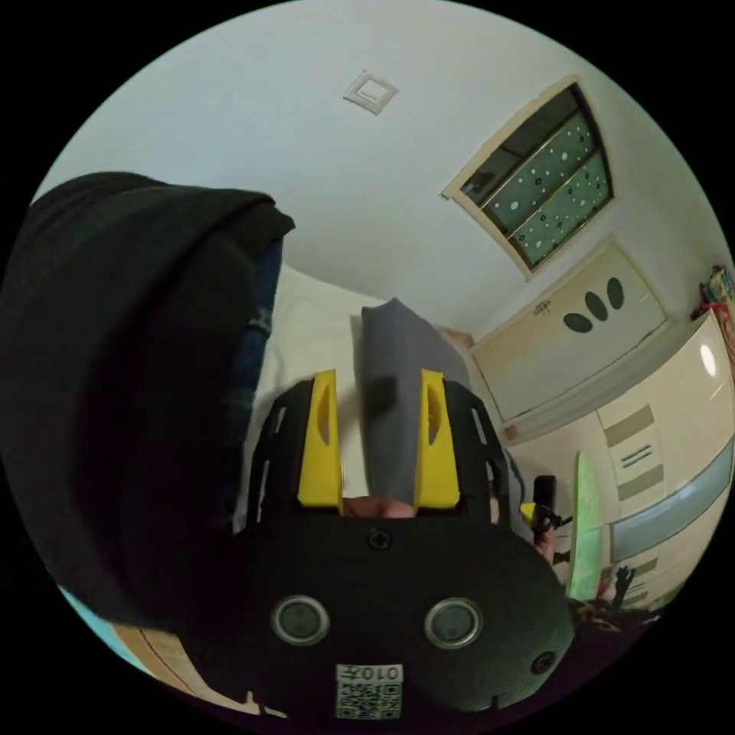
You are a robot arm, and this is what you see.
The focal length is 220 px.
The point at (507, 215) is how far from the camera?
The point at (507, 215) lies at roughly 131.3 cm from the camera.
